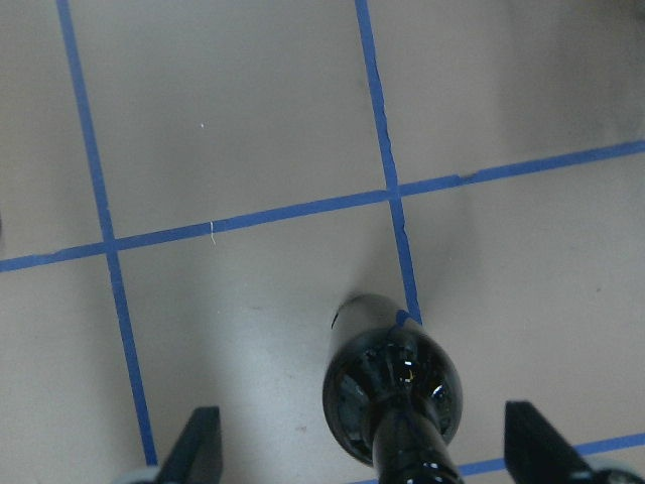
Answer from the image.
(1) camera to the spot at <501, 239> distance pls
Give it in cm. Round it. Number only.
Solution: 38
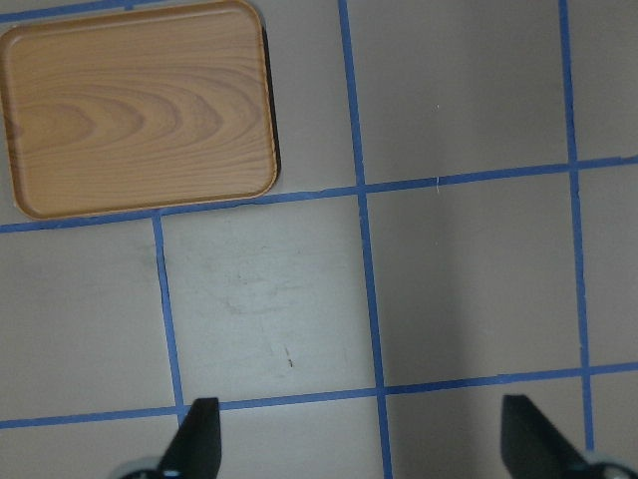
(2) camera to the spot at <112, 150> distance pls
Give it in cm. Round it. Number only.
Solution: 53
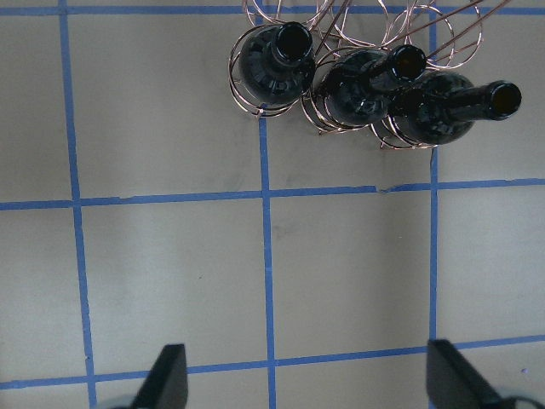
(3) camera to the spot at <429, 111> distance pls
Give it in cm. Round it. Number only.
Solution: 36
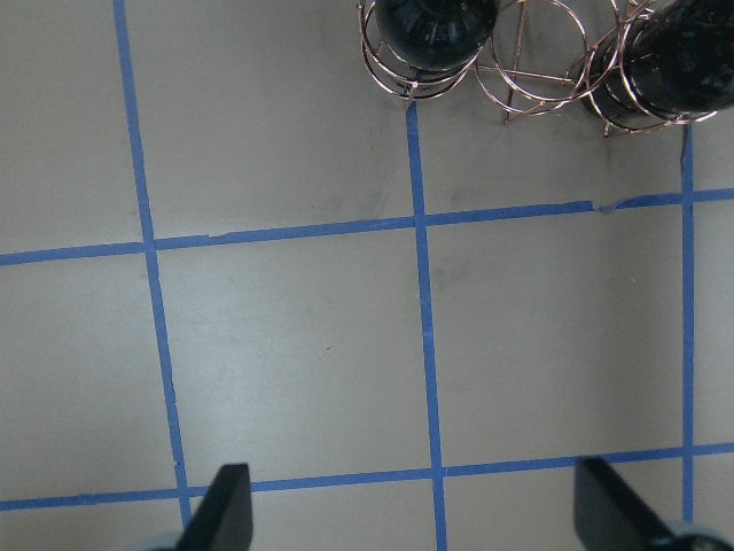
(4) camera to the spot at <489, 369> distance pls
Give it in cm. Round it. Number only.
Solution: 49
